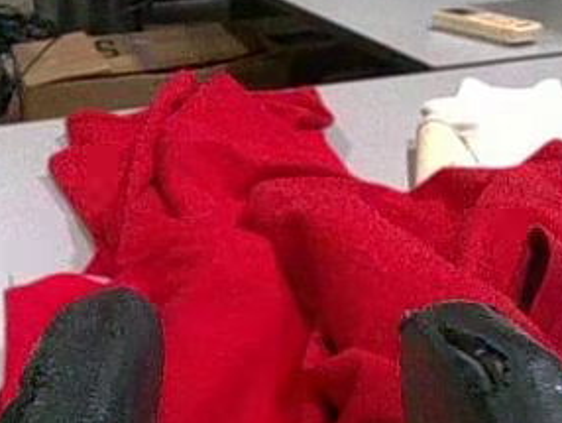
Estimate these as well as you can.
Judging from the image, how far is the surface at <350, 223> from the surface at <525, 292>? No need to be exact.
7 cm
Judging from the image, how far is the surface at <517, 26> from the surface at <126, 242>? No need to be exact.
62 cm
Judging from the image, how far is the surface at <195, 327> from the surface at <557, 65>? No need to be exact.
64 cm
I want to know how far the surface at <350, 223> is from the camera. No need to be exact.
31 cm
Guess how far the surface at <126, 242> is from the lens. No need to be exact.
38 cm
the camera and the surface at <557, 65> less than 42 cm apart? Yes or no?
no
